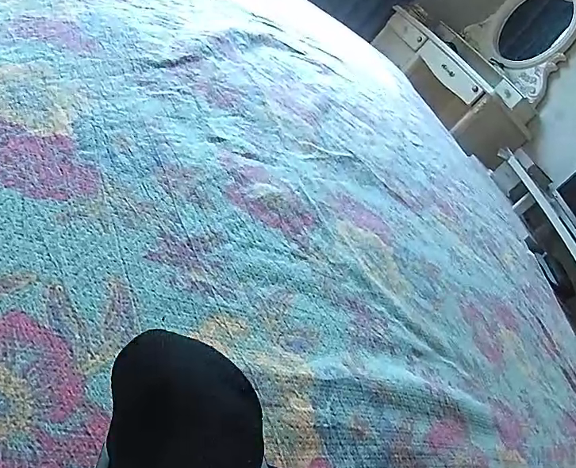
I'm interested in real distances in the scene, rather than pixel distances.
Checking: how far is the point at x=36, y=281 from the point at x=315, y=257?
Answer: That's roughly 17.8 centimetres.
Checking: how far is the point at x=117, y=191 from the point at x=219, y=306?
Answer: That's roughly 7.3 centimetres.
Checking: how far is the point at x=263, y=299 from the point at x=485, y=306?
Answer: That's roughly 34.7 centimetres.
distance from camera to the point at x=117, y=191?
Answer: That's 21.8 centimetres.
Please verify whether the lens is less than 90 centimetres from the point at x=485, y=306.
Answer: yes
